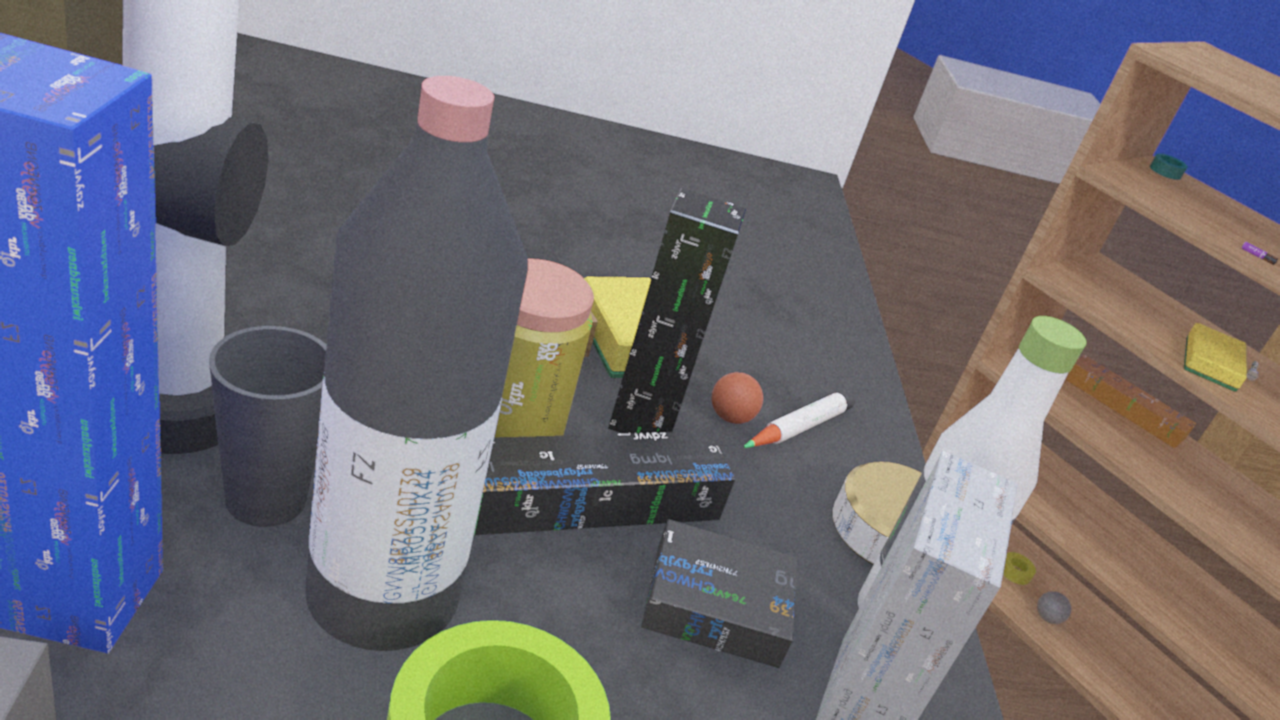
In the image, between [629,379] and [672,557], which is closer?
[672,557]

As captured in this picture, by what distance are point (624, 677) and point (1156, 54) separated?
1.220m

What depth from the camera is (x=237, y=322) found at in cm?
79.2

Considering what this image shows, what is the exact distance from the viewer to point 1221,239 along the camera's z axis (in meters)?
1.423

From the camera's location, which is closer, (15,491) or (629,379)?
(15,491)

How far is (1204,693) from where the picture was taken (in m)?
1.738

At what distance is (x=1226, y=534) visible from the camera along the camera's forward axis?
58.82 inches

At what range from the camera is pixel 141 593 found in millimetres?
573

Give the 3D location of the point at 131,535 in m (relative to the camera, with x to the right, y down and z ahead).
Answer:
(-0.256, 0.088, 0.538)

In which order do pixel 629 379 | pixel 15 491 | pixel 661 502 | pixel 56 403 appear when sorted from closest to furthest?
pixel 56 403 → pixel 15 491 → pixel 661 502 → pixel 629 379

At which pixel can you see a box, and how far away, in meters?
(676, 312), 0.728 meters

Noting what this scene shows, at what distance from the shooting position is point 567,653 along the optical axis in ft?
1.829

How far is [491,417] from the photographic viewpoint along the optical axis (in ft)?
1.735

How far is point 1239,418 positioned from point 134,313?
4.581 ft

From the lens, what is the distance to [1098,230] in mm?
1699

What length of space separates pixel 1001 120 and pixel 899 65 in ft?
2.963

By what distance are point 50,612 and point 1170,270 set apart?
10.792ft

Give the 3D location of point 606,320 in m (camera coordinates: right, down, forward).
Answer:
(-0.027, -0.031, 0.851)
